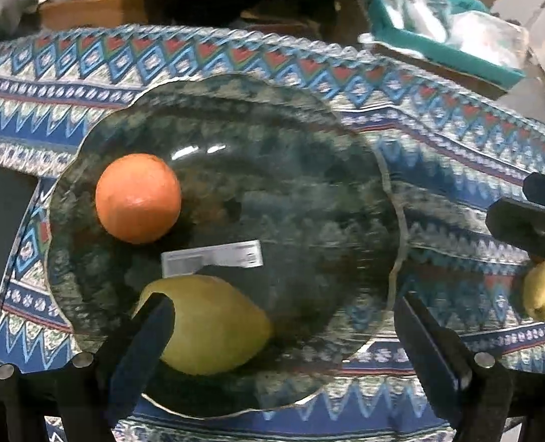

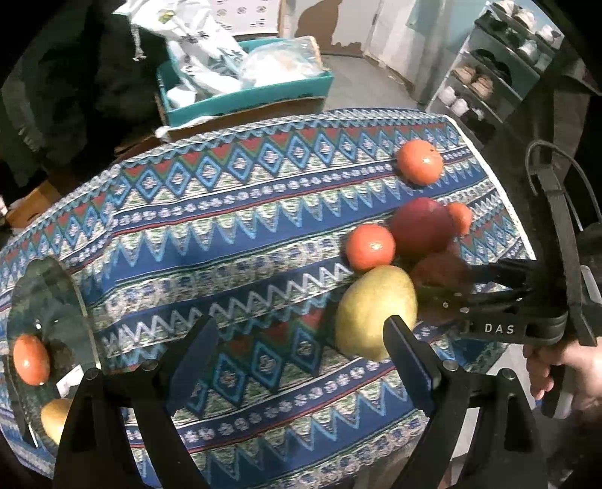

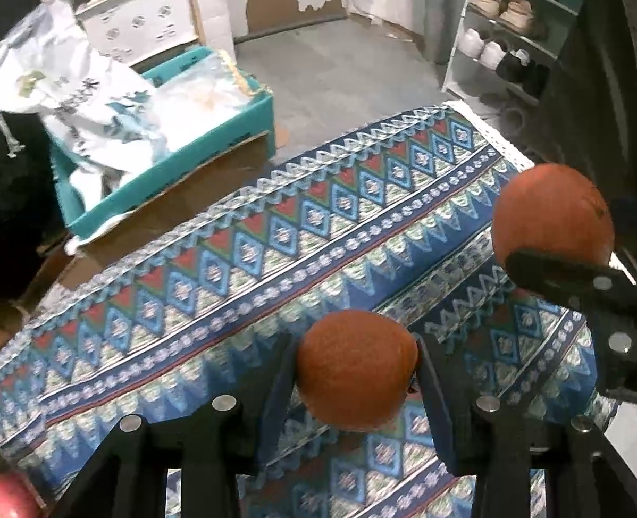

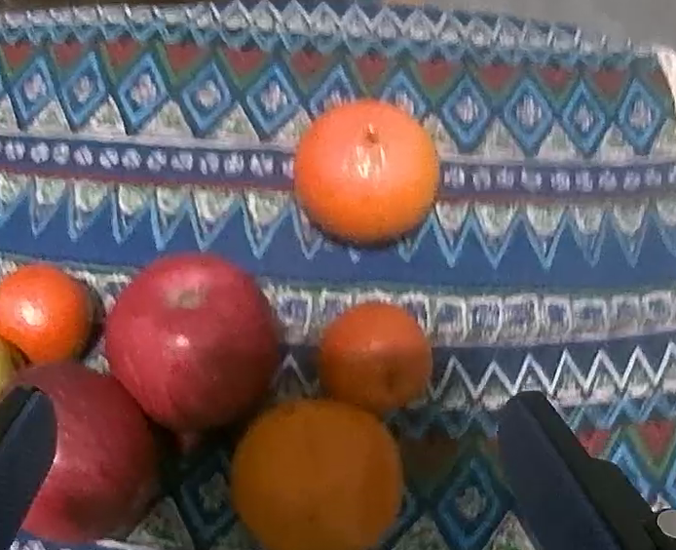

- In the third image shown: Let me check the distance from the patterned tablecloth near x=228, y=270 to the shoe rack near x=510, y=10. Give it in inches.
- About 40.7 inches
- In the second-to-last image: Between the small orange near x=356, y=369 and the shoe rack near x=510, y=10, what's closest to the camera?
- The small orange
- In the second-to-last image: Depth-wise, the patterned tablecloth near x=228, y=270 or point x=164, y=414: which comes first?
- Point x=164, y=414
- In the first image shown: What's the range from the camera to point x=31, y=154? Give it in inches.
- About 9.1 inches
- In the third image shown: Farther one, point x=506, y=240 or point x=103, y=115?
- Point x=103, y=115
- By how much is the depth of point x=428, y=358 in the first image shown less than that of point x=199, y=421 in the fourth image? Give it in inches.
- 5.6 inches
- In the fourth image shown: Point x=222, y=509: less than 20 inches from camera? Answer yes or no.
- Yes
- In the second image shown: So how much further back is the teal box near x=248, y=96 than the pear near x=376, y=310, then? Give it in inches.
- About 7.4 inches
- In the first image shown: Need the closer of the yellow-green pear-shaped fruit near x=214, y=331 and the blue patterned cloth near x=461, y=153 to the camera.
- The yellow-green pear-shaped fruit
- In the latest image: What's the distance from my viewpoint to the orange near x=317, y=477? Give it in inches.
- About 7.8 inches
